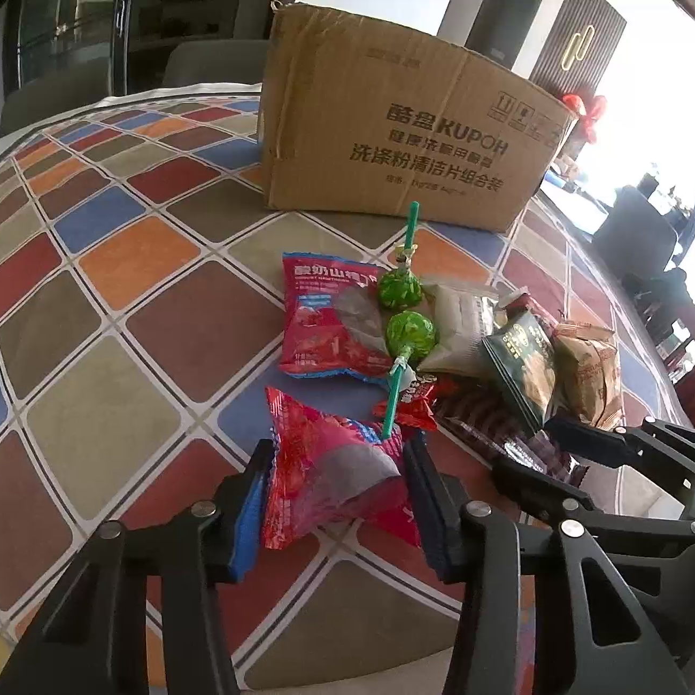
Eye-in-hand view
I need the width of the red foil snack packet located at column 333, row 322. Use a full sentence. For the red foil snack packet located at column 333, row 322, the width is 4.7 centimeters.
